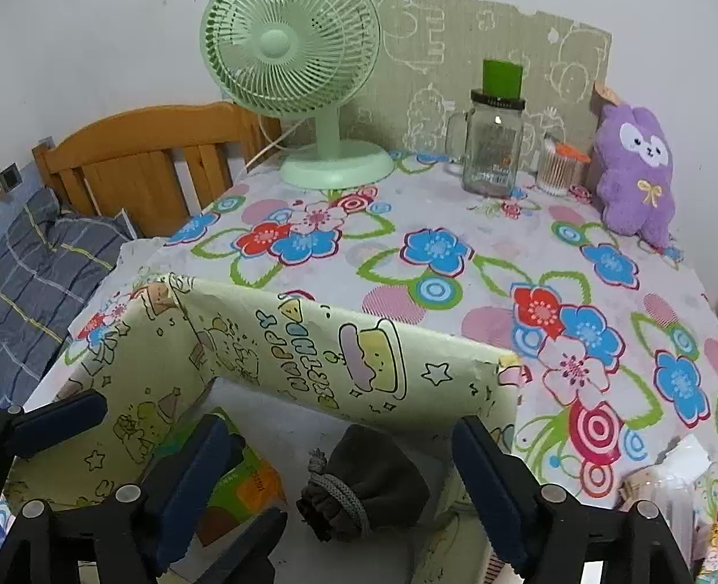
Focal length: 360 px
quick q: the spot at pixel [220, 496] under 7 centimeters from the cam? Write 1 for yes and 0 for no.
0
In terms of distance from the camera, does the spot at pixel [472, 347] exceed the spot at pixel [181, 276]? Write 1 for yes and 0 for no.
0
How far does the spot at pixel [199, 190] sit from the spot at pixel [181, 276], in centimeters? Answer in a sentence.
The distance from the spot at pixel [181, 276] to the spot at pixel [199, 190] is 66.4 centimeters.
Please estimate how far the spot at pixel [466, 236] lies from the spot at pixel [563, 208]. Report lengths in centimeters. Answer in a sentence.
The segment joining the spot at pixel [466, 236] and the spot at pixel [563, 208] has a length of 19.2 centimeters.
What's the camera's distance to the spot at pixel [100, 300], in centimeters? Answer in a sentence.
The range from the camera to the spot at pixel [100, 300] is 46.6 centimeters.
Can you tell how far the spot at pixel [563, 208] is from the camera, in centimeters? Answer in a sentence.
Relative to the camera, the spot at pixel [563, 208] sits at a depth of 44.5 centimeters.
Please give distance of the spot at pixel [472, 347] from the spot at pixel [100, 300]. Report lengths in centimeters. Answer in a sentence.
The direct distance between the spot at pixel [472, 347] and the spot at pixel [100, 300] works out to 56.0 centimeters.
